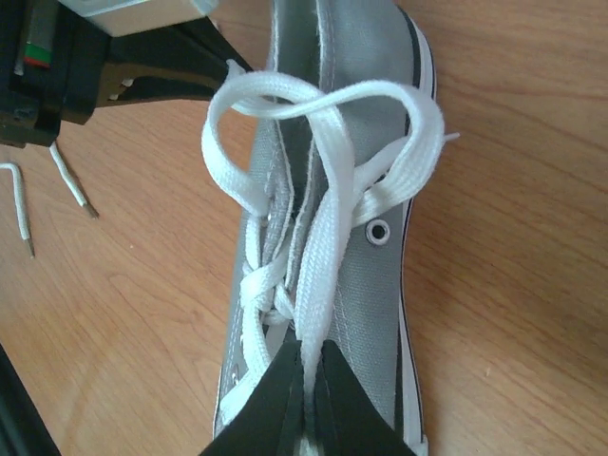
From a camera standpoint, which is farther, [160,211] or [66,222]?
[66,222]

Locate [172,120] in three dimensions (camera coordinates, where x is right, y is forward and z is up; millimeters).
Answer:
(-87, 244, 71)

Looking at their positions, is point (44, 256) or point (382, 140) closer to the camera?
point (382, 140)

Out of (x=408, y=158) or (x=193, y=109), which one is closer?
(x=408, y=158)

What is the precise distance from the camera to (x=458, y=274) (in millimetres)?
147

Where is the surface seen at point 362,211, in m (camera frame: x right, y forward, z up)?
(0.016, 0.102, 0.004)

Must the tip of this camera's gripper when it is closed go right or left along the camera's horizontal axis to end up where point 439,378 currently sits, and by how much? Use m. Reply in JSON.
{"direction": "right", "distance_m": 0.052}

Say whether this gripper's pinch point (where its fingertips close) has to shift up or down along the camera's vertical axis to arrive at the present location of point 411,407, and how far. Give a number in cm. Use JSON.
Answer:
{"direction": "down", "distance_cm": 3.0}

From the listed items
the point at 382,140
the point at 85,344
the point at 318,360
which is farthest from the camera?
the point at 85,344

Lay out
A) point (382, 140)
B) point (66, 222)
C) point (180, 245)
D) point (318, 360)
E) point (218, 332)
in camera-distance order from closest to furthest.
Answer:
point (318, 360) < point (382, 140) < point (218, 332) < point (180, 245) < point (66, 222)

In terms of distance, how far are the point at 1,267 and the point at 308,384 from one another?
375 millimetres

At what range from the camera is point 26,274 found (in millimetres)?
312

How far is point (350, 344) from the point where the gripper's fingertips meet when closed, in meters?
0.025

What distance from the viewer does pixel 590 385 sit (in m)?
0.122

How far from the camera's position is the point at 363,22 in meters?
0.123

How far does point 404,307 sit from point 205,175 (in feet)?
0.453

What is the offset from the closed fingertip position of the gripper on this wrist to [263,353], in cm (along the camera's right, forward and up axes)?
(-1.3, 1.4, -0.3)

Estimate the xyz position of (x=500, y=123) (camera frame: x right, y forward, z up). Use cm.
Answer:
(7.7, 14.6, 4.1)

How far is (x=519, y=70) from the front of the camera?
0.145 metres

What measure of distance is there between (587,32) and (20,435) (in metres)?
0.427

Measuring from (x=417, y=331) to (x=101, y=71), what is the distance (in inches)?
5.90

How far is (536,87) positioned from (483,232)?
0.059 metres

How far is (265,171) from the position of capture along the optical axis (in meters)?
0.118

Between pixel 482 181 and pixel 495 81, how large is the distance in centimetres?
4.2

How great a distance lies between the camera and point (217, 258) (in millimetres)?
210

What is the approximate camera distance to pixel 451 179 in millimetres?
152

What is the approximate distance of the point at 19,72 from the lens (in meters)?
0.107
